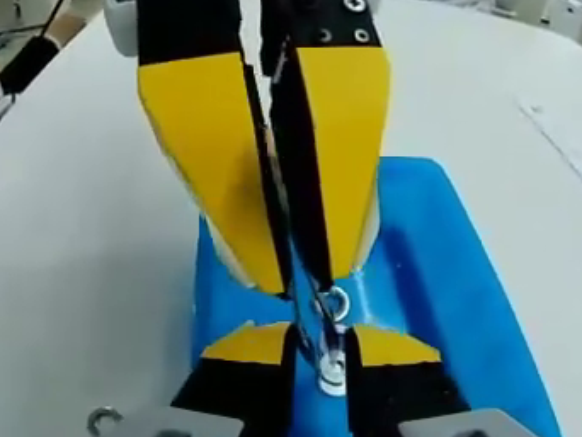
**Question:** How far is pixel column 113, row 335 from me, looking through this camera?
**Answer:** It's roughly 6.3 inches from the lens.

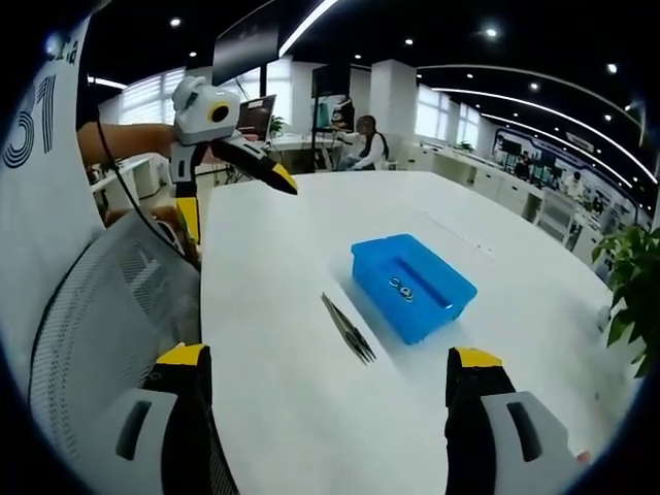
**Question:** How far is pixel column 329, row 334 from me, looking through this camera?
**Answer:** It's roughly 10.1 inches from the lens.

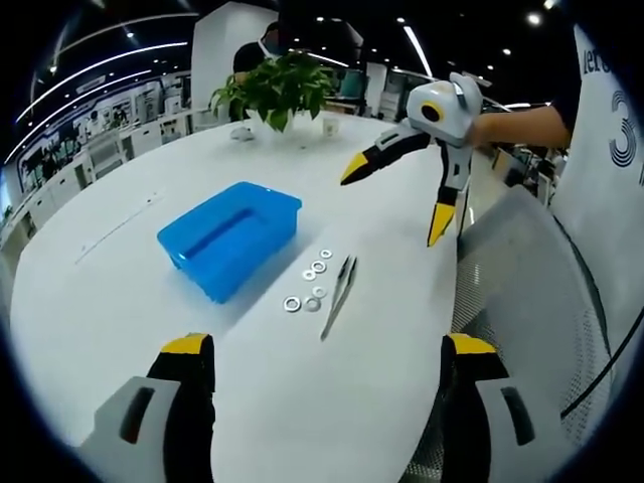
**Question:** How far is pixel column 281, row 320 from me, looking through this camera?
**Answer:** It's roughly 8.0 inches from the lens.

